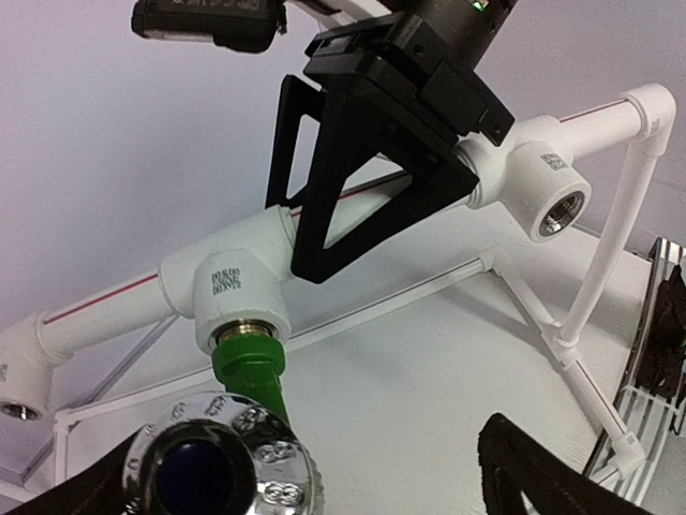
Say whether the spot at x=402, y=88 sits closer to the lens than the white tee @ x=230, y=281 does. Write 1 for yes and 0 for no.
1
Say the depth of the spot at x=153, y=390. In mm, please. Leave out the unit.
556
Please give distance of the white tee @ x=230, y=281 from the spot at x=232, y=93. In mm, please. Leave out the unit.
593
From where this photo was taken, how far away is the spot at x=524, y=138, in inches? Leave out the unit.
5.8
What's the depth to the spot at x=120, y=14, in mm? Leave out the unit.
407
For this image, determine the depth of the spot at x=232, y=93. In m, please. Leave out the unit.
0.620
